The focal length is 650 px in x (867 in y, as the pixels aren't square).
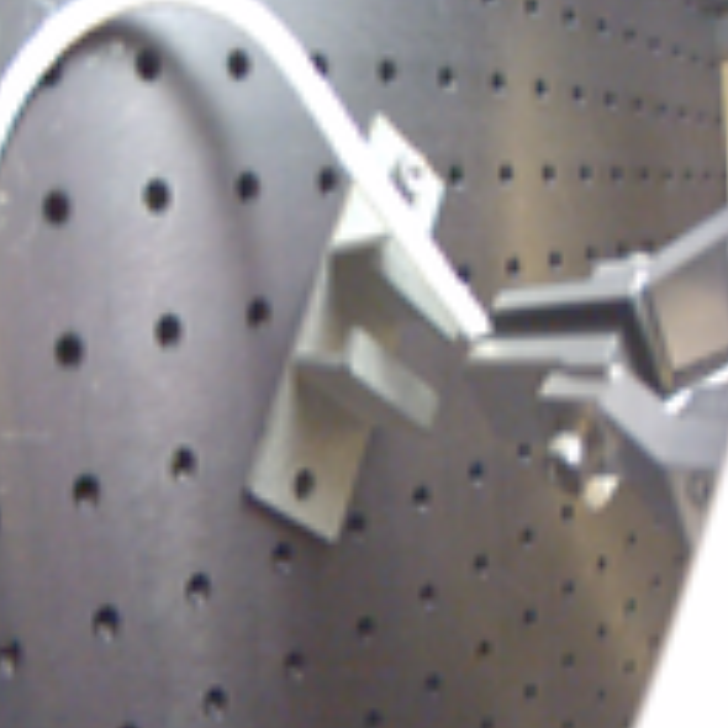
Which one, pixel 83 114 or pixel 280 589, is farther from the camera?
pixel 280 589

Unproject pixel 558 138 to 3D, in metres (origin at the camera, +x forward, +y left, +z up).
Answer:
(0.235, -0.074, 0.065)

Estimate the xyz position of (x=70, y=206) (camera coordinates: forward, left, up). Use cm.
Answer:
(13.4, 6.6, 2.7)

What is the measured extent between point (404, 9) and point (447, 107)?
1.09 inches

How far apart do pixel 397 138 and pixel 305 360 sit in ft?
0.193

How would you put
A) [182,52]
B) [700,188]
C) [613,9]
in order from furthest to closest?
[700,188] > [613,9] > [182,52]

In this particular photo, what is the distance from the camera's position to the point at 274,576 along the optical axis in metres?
0.168

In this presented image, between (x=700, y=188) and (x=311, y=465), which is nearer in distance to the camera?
(x=311, y=465)

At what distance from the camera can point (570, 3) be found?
0.240 meters

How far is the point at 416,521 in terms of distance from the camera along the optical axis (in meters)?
0.198

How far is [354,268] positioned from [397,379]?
0.024 m

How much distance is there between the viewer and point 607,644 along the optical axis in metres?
0.271

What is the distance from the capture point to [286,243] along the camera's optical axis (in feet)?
0.550

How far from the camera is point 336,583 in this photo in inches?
7.10

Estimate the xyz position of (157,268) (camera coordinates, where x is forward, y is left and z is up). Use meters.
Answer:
(0.147, 0.049, 0.017)

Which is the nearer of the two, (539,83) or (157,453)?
(157,453)

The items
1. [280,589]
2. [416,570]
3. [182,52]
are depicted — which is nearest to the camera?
[182,52]

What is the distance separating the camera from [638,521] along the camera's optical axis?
0.280m

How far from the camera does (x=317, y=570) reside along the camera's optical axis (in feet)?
0.579

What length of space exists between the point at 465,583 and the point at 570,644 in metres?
0.074

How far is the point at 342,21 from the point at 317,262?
0.175ft

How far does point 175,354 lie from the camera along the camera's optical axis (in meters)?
0.150

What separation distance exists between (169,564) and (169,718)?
0.031 metres
